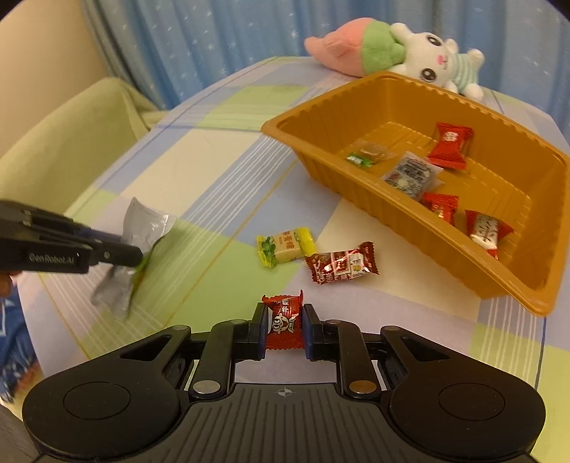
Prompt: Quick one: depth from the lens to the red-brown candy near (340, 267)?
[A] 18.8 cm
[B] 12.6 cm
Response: A

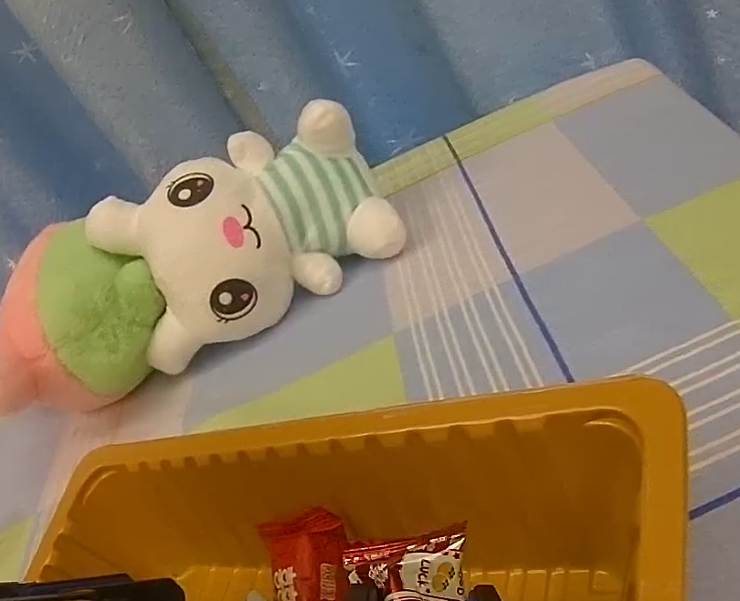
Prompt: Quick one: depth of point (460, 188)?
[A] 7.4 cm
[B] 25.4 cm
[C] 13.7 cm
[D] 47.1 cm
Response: D

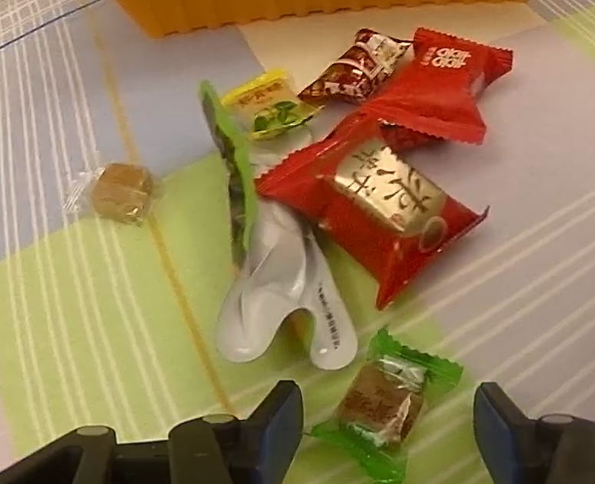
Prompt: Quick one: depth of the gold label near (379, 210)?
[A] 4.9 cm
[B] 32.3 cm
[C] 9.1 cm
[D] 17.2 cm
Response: D

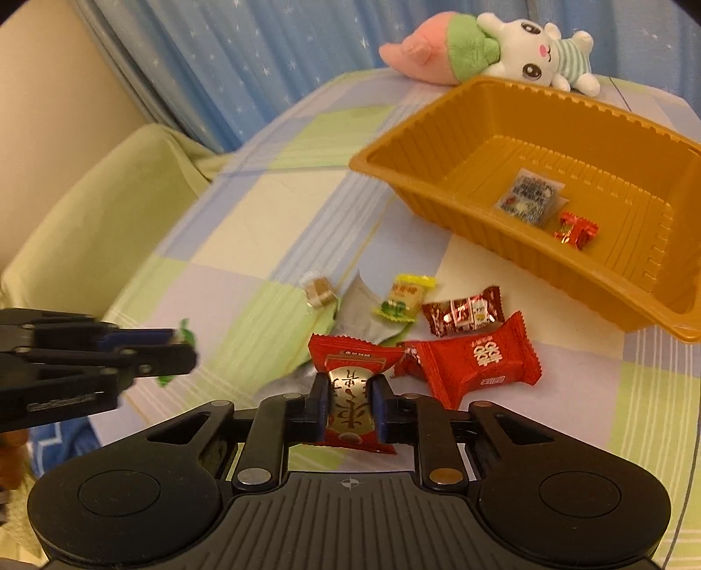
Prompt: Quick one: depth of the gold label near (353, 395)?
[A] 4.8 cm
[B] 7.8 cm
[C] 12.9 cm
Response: C

